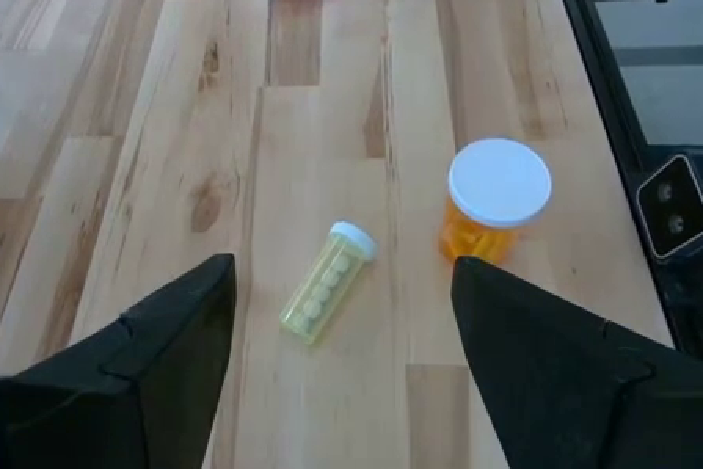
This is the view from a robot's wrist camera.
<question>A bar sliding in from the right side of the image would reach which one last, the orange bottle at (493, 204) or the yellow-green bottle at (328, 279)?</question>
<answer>the yellow-green bottle</answer>
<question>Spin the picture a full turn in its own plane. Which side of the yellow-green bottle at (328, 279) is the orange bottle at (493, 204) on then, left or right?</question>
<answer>right</answer>
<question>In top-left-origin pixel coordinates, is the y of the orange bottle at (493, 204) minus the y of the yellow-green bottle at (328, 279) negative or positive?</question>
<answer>negative</answer>
